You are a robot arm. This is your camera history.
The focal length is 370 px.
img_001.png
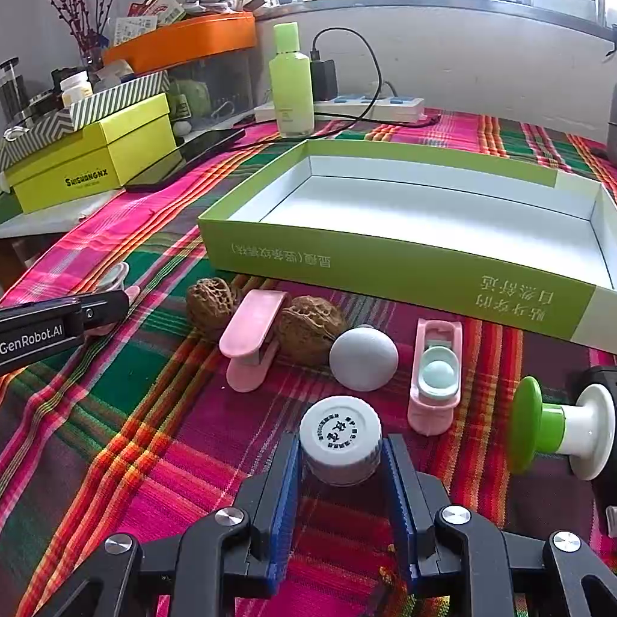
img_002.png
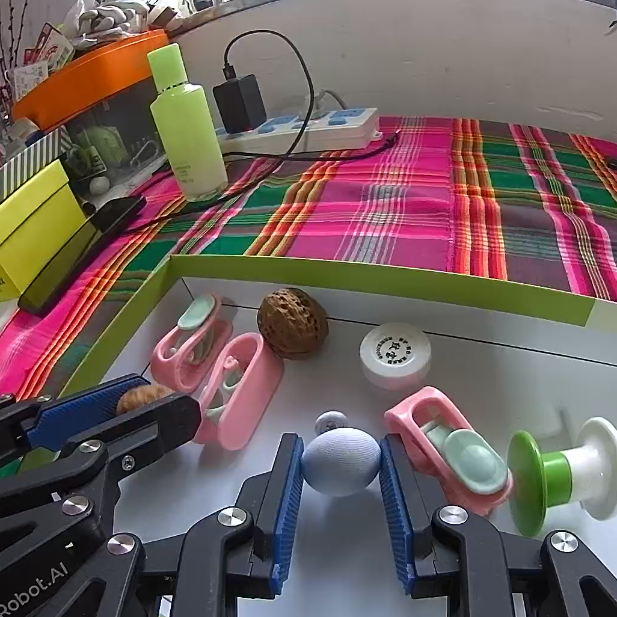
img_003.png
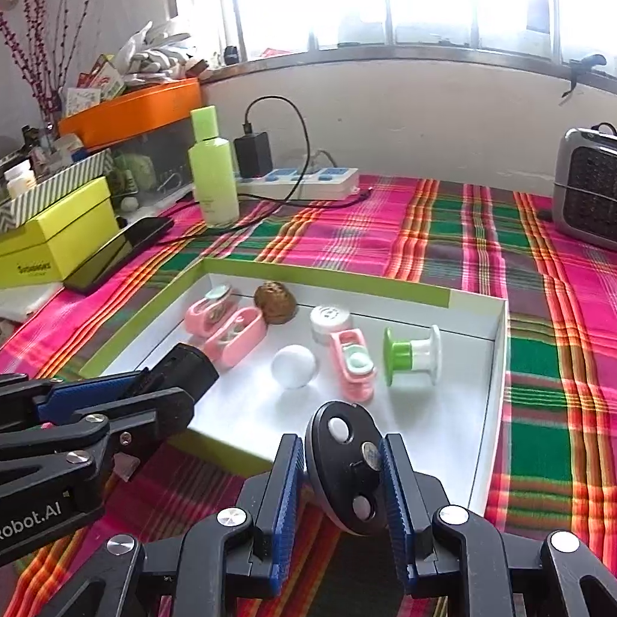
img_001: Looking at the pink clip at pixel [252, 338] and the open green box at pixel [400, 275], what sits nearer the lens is the pink clip.
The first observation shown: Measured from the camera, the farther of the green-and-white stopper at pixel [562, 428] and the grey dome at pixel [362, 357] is the grey dome.
